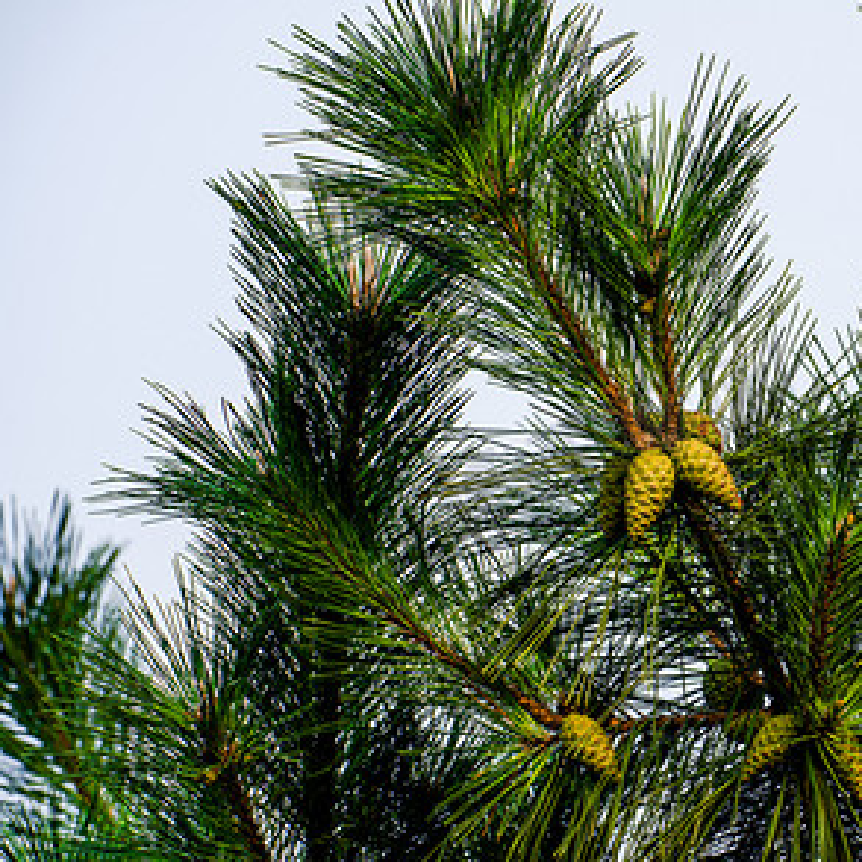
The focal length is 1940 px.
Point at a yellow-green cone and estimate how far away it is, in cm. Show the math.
Location: (645, 489)
Endpoints: (633, 536), (657, 448)
Size in the image = sqrt((657 - 633)^2 + (536 - 448)^2) = 91 px
Physical size ≈ 7.2 cm
Distance from the camera = focal length * physical size / size in the image = 1940 * 7.2 / 91 = 153.5 cm
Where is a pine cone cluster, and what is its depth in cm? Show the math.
Location: (660, 478)
Endpoints: (598, 513), (719, 451)
Size in the image = sqrt((719 - 598)^2 + (513 - 451)^2) = 136 px
Physical size ≈ 10.9 cm
Distance from the camera = focal length * physical size / size in the image = 1940 * 10.9 / 136 = 155.5 cm
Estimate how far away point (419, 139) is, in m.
1.66
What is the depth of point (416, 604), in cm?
174.4
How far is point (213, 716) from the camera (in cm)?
170.8
